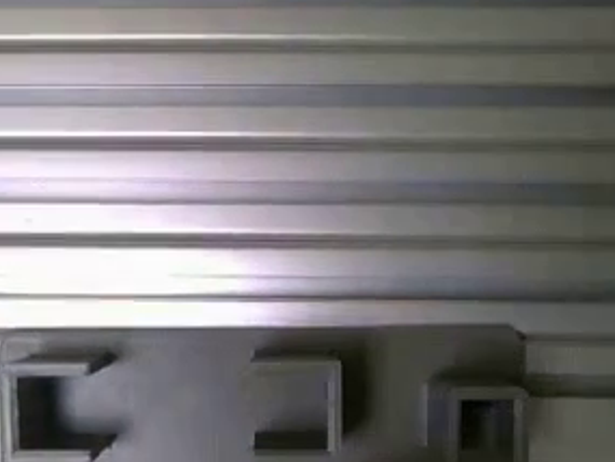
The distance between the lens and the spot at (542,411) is 35.7 cm.
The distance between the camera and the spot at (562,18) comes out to 36.5 cm.
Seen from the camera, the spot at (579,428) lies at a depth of 35.7 cm.
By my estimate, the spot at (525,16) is 36.4 cm from the camera.
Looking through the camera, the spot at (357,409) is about 34.7 cm away.
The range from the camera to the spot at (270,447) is 32.8 cm.
